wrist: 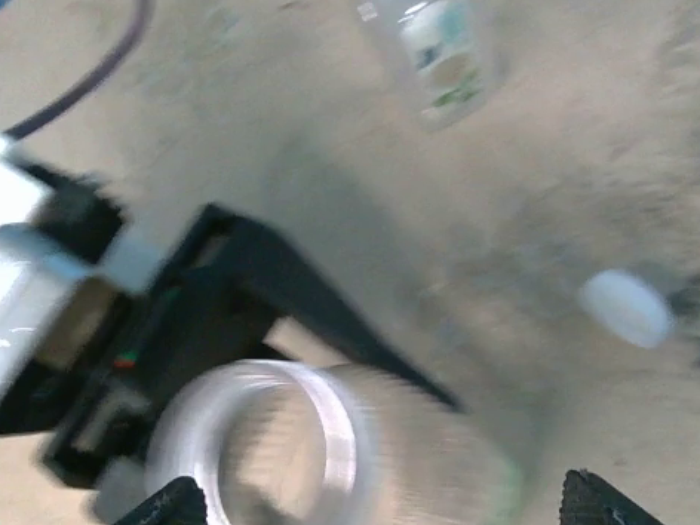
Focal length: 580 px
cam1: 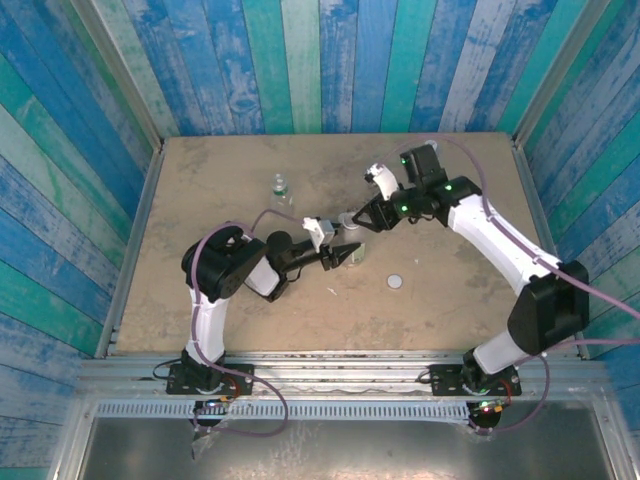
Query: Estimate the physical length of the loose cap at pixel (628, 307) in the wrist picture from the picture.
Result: 4.5 cm.
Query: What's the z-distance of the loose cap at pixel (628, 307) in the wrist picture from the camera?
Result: 28.3 cm.
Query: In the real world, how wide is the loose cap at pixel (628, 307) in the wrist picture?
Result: 3.0 cm.
